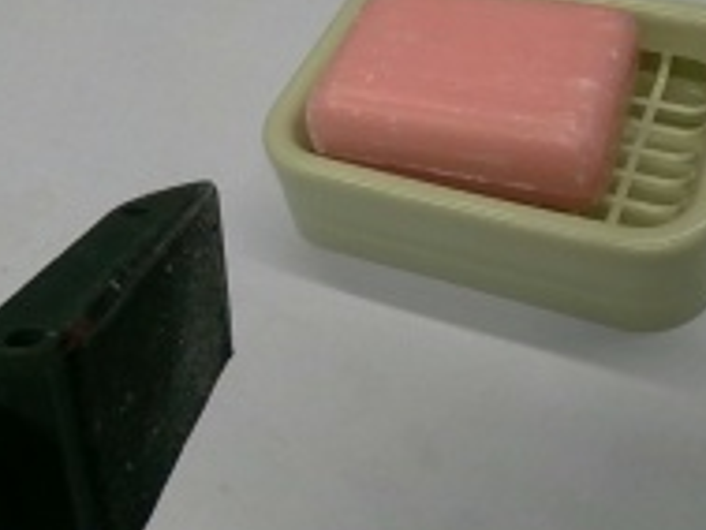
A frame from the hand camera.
If you measured straight from the soap dish at 524,147 to the point at 401,69 with a ruler, what would you get in cm? Round it. Number only.
4
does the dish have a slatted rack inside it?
yes, you can see the slats at its right side.
what is distance of the point at 28,337 to the camera
I need it in cm. Round it. Number only.
7
So how far away from us is the soap dish at 524,147 in this picture in cm? Round it. Number only.
18
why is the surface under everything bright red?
the surface isn't red, it's a plain pale grey or white.
The point at 304,322 — depth in cm? Round it. Number only.
22
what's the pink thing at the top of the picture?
a bar of soap
